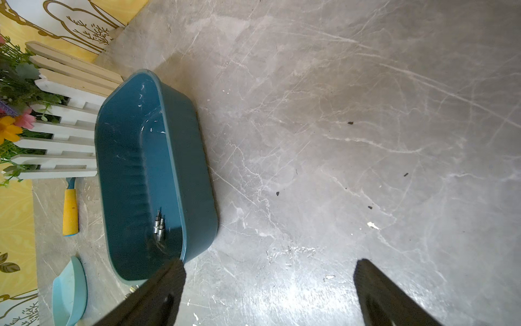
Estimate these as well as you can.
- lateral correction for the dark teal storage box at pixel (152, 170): left
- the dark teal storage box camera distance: 31.7 centimeters
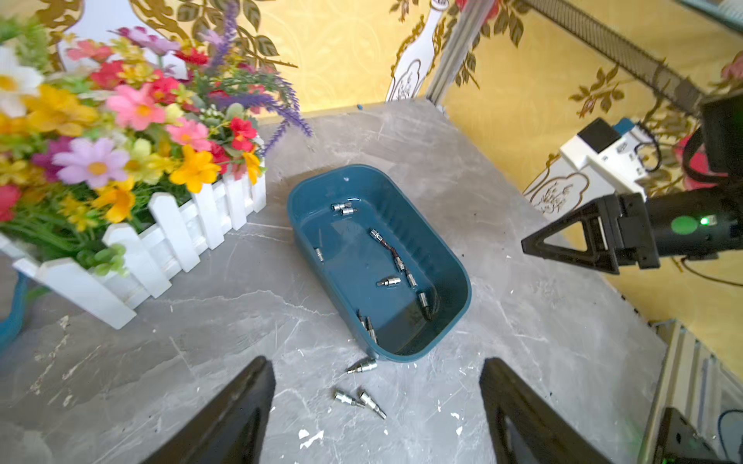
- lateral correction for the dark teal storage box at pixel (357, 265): left
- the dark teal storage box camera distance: 36.8 centimeters
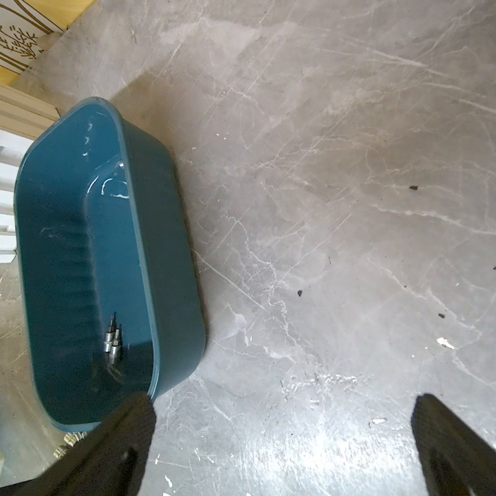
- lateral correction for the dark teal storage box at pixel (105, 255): left
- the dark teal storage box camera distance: 31.1 centimeters
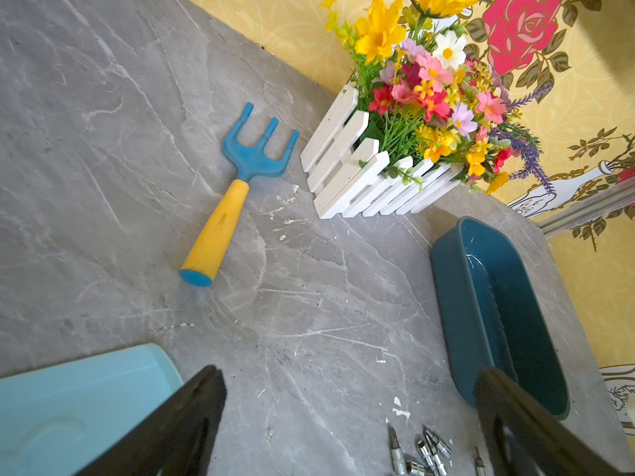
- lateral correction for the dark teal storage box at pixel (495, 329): right
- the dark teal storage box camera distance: 42.4 centimeters
